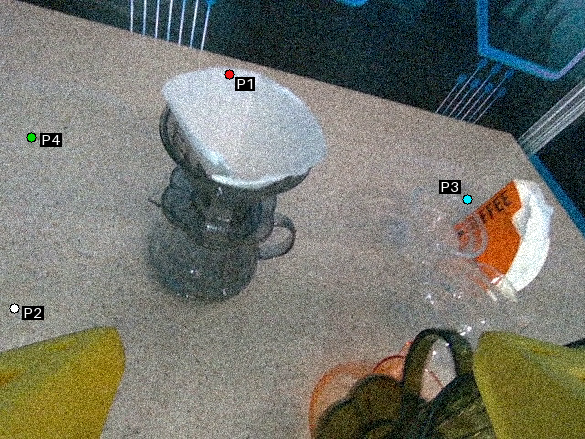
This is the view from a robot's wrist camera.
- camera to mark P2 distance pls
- around 28.5 cm
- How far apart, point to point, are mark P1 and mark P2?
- around 25.4 cm
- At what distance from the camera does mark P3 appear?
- around 61.4 cm
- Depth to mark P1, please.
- around 25.1 cm
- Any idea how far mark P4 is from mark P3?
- around 63.4 cm
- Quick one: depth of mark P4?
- around 38.4 cm
